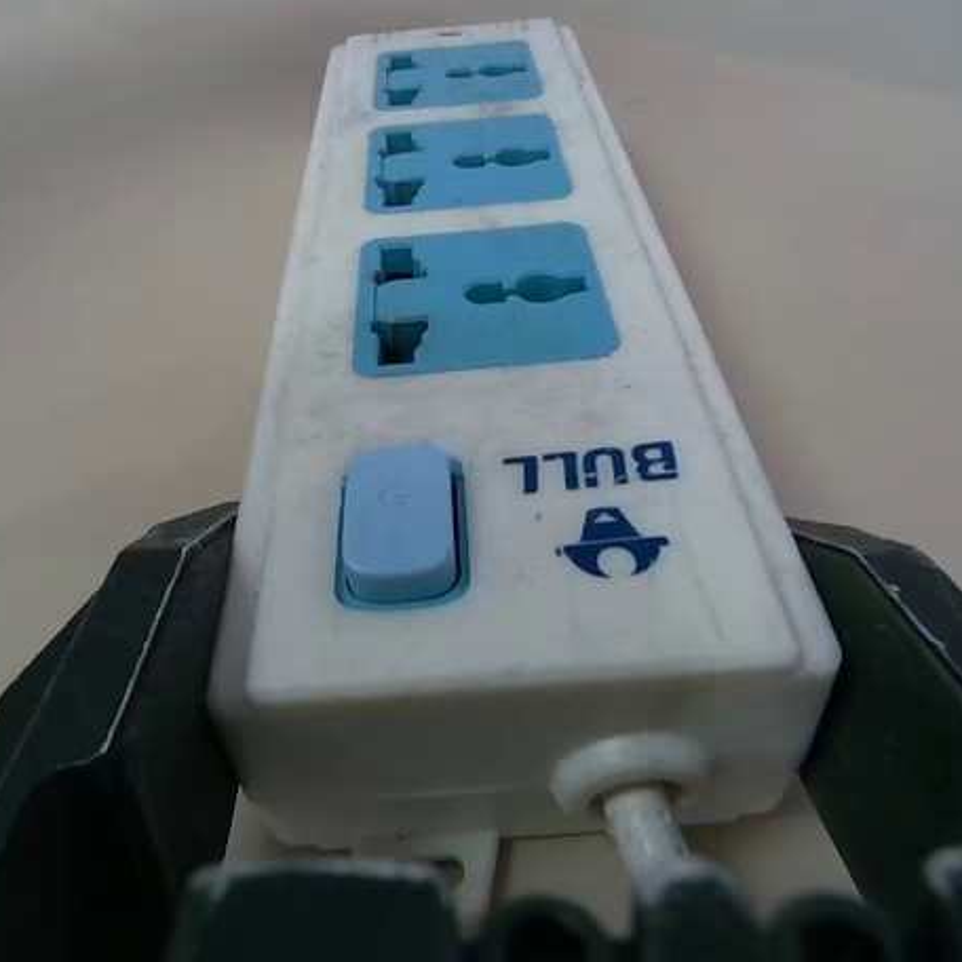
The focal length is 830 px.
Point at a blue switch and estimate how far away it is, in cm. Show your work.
Location: (399, 524)
Edges: (338, 526), (460, 526)
Size in the image = 460 − 338 = 122 px
Actual size ≈ 1.1 cm
Distance = focal length × actual size ÷ size in the image = 830 × 1.1 ÷ 122 = 7.5 cm
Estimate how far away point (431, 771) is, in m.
0.077
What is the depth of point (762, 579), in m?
0.073
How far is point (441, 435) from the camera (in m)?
0.088
